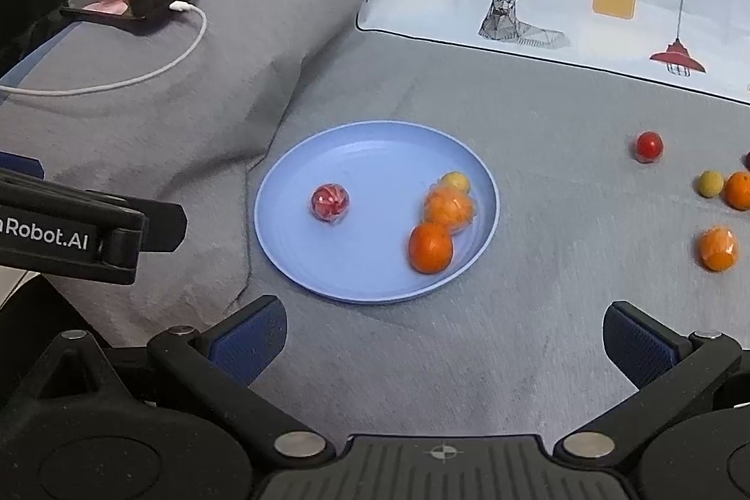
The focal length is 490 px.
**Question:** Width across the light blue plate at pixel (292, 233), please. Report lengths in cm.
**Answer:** approx. 19.9 centimetres

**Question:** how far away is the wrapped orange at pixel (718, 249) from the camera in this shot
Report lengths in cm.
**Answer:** approx. 36.2 centimetres

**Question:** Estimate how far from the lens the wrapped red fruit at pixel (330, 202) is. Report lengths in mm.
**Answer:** approx. 387 millimetres

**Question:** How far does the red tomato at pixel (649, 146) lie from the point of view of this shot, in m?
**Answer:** approx. 0.461 metres

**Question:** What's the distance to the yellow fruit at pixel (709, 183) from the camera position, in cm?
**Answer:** approx. 42.9 centimetres

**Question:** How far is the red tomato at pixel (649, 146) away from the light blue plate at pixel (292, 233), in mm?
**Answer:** approx. 346 millimetres

